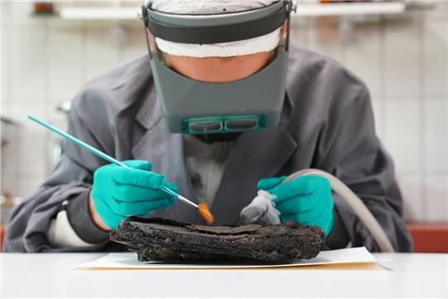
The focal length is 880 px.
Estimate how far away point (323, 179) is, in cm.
98.1
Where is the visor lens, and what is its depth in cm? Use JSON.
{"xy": [223, 124], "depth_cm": 94.8}
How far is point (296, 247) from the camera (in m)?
0.819
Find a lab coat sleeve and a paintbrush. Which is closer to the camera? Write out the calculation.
Lab coat sleeve: pixel (363, 178), depth ≈ 113.1 cm
Paintbrush: pixel (116, 162), depth ≈ 93.0 cm
Depths: 93.0 < 113.1
Answer: paintbrush
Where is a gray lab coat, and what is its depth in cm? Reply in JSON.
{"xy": [257, 154], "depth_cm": 111.1}
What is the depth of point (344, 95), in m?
1.163
